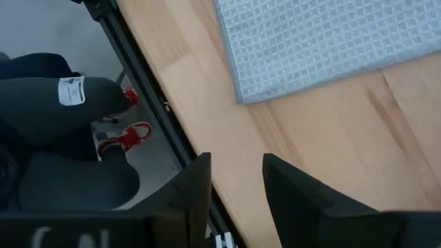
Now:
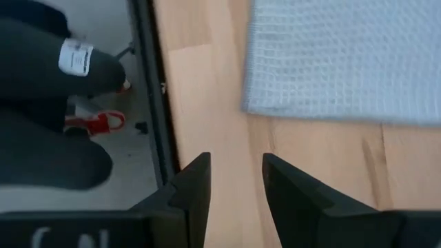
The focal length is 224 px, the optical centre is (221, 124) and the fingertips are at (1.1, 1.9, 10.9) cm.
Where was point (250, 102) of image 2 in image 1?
[242, 94]
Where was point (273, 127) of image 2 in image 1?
[273, 108]
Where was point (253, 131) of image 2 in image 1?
[257, 118]
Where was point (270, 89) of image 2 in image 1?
[257, 75]
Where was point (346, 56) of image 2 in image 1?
[319, 16]
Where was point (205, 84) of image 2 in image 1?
[199, 90]
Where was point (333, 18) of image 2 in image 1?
out of view
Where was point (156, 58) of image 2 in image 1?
[150, 81]
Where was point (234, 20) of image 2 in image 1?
[204, 22]
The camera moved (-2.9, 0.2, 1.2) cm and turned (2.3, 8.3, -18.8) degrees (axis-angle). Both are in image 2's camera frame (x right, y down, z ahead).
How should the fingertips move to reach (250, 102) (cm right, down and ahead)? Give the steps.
In image 1: (242, 94)
Lens distortion: small
Corrected for the turn = (242, 94) rotated by (-2.3, -8.3, 18.8) degrees = (217, 106)
Parallax in x = 217 - 250 = -33 px
Pixels from centre = 217 - 221 = -4 px
Depth = (focal length · move right - pixels from centre · move ahead) / parallax = (224 · (-2.9) - (-4) · 1.2) / (-33) = (-649.6 - (-4.8)) / (-33) = -644.8 / (-33) = 19.5 cm
Right of the camera = (x - centre x) · depth / focal length = (250 - 221) · 19.5 / 224 = 2.5 cm
Down from the camera = (y - centre y) · depth / focal length = (102 - 124) · 19.5 / 224 = -1.9 cm
From the fingertips = (right, down, depth) - fingertips = (2.5, -1.9, 19.5) - (1.1, 1.9, 10.9) = (1.4, -3.8, 8.6) cm
Between the fingers? no
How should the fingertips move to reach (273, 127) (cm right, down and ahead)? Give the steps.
In image 1: (273, 108)
Lens distortion: small
Corrected for the turn = (273, 108) rotated by (-2.3, -8.3, 18.8) degrees = (241, 129)
Parallax in x = 241 - 273 = -32 px
Pixels from centre = 241 - 221 = 20 px
Depth = (focal length · move right - pixels from centre · move ahead) / parallax = (224 · (-2.9) - 20 · 1.2) / (-32) = (-649.6 - 24) / (-32) = -673.6 / (-32) = 21.1 cm
Right of the camera = (x - centre x) · depth / focal length = (273 - 221) · 21.1 / 224 = 4.9 cm
Down from the camera = (y - centre y) · depth / focal length = (127 - 124) · 21.1 / 224 = 0.3 cm
From the fingertips = (right, down, depth) - fingertips = (4.9, 0.3, 21.1) - (1.1, 1.9, 10.9) = (3.8, -1.6, 10.2) cm
Between the fingers? no
